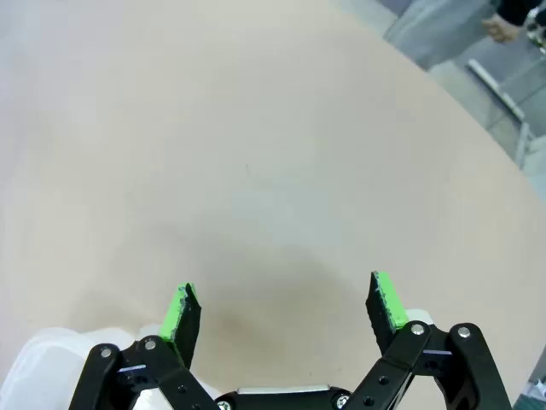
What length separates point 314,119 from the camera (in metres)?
0.264

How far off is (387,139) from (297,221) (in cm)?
11.7

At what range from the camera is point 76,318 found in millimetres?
217

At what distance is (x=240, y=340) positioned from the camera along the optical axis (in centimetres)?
23.5

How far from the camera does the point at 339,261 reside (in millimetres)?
253

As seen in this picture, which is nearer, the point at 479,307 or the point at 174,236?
the point at 174,236

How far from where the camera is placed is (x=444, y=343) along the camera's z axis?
0.310 ft

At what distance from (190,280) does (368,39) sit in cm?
29.1

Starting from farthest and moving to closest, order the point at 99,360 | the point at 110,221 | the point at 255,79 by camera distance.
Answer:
1. the point at 255,79
2. the point at 110,221
3. the point at 99,360

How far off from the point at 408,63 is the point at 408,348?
0.983 ft

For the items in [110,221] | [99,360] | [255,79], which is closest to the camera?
[99,360]

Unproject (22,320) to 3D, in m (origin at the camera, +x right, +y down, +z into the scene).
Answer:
(-0.234, 0.102, 0.207)

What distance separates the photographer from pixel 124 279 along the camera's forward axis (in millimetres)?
227

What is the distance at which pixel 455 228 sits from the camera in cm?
27.3

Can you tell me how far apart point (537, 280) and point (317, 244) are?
312 millimetres

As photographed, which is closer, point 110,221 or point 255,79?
point 110,221

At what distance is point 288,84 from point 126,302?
233 mm

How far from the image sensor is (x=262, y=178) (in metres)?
0.252

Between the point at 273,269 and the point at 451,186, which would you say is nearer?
the point at 273,269

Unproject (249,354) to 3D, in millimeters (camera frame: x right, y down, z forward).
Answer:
(-19, 116, 234)

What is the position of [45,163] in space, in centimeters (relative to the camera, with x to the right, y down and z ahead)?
(-20.7, -4.3, 22.7)

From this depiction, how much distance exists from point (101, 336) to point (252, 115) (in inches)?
9.00

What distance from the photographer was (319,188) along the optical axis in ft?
0.844
